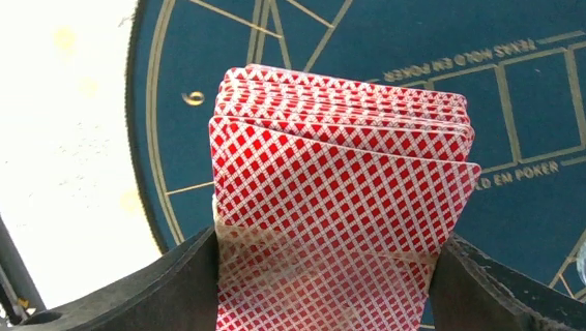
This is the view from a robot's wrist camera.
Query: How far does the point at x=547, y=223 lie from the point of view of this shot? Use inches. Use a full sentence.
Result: The depth of the point at x=547, y=223 is 15.1 in.
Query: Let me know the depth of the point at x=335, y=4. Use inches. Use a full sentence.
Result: Seen from the camera, the point at x=335, y=4 lies at a depth of 14.9 in.
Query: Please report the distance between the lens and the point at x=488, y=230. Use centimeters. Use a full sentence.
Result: The depth of the point at x=488, y=230 is 38.5 cm.
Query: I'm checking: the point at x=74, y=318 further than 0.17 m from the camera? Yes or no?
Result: no
